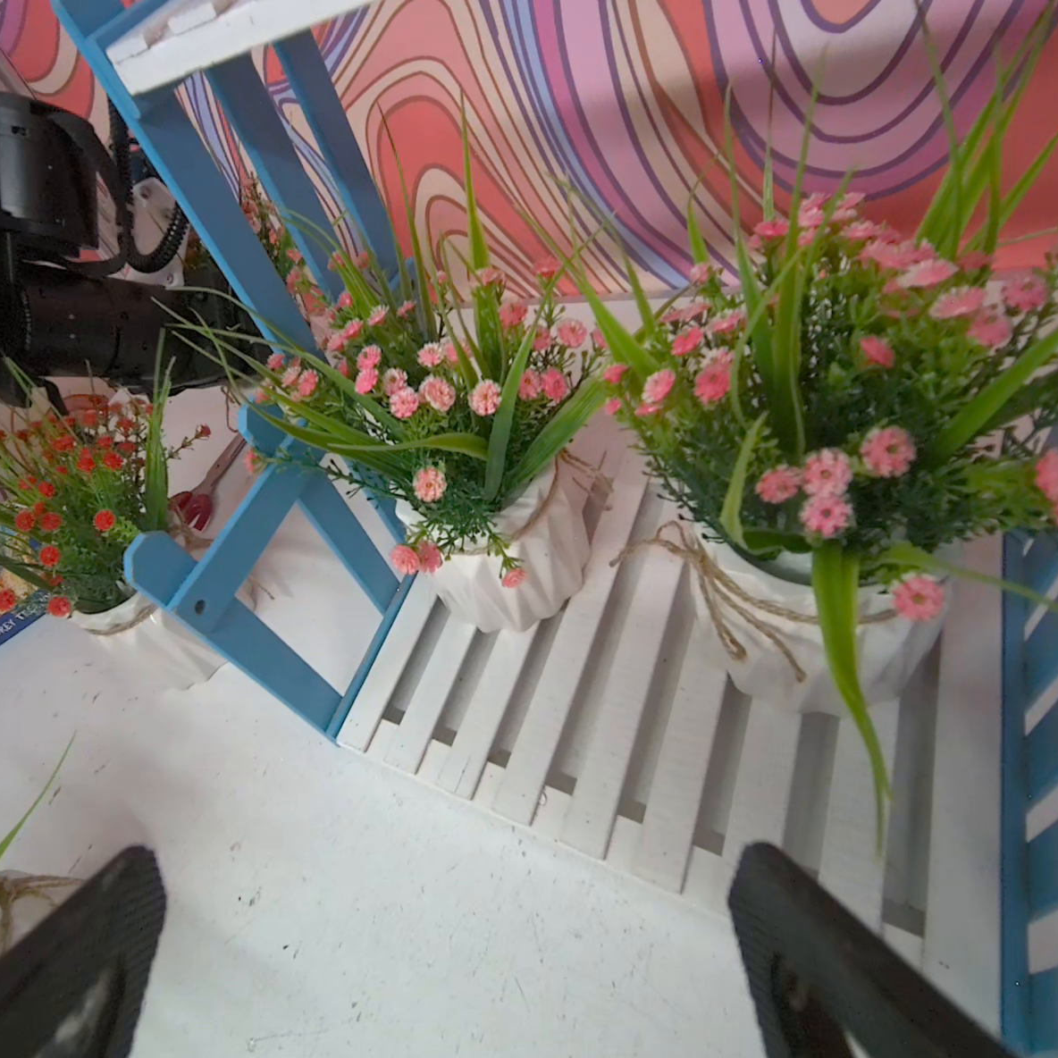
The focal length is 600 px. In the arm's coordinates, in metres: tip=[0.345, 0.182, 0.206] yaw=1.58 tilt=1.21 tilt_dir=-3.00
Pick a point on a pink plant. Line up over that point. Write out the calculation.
Pink plant: pixel (919, 597)
Spot straight below the gripper: (613, 1014)
Offset right in the image ≈ 0.099 m
Offset up in the image ≈ 0.058 m
Image right, in the arm's axes = (cos(yaw), sin(yaw)) = (cos(1.58), sin(1.58)) = (-0.009, 1.000)
Image up, in the arm's axes = (-sin(yaw), cos(yaw)) = (-1.000, -0.009)
Move = offset right × image right + offset up × image up = 0.099 × (-0.009, 1.000) + 0.058 × (-1.000, -0.009) = (-0.059, 0.098) m
New position = tip + move = (0.345, 0.182) + (-0.059, 0.098) = (0.286, 0.280) m
Distance to move = √((-0.059)² + 0.098²) = 0.114 m
Lined up before moving (within 0.02 m)? 0.114 ≥ 0.02, so no
